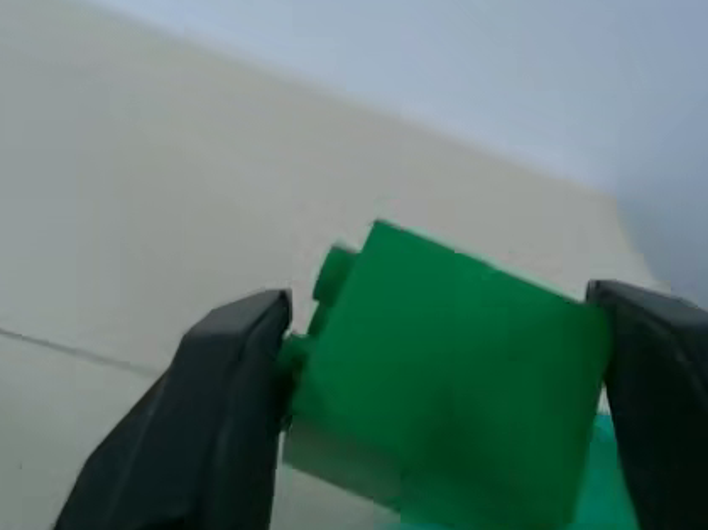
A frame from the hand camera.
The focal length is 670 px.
What's the depth of the point at (347, 409) in this frame? (in centimeters)
Answer: 8.6 cm
Depth of the green block located at (450, 389) from the viewer? (in centimeters)
Answer: 8.7 cm
Let me know the depth of the point at (345, 465). (in centimeters)
Answer: 9.5 cm
what depth is the point at (377, 328) at
(in centimeters)
Answer: 8.9 cm
4 cm: is the point at (632, 378) farther than that from the camera? Return a boolean.
Answer: true
Let me know whether the point at (208, 338) is farther from the camera than 20 cm. Return a boolean.
Answer: false
